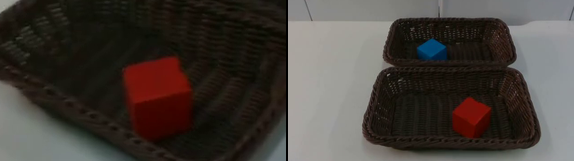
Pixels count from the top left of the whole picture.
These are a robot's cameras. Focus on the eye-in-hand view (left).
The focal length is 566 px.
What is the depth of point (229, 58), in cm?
56.0
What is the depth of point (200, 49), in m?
0.58
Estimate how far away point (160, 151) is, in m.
0.44
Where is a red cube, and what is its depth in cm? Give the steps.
Pixel: (156, 95)
Edge pixels: (149, 61), (168, 135)
Apparent size = sqrt((168 - 149)**2 + (135 - 61)**2) = 76 px
Physical size ~ 6.8 cm
Distance = focal length * physical size / apparent size = 566 * 6.8 / 76 = 50.6 cm
